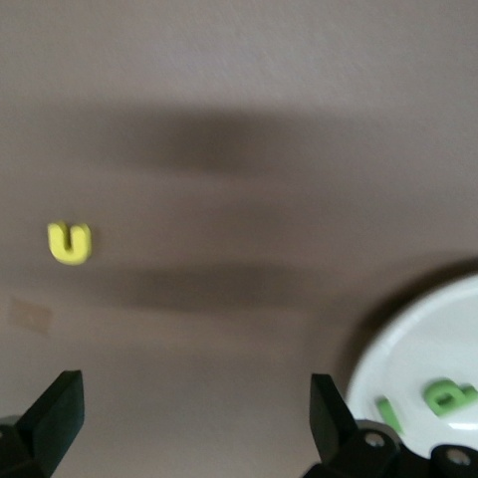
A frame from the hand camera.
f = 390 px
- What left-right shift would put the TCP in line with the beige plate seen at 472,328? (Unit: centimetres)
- Right by 17.3 centimetres.
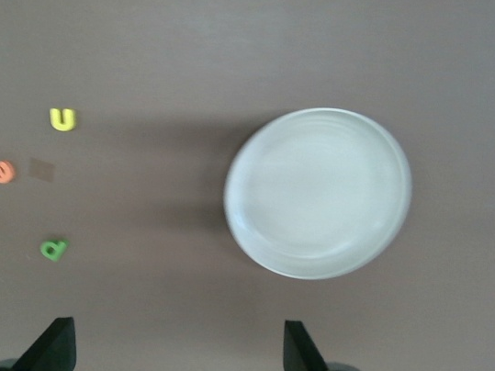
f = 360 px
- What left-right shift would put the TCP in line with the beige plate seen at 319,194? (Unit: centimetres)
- Right by 14.3 centimetres.
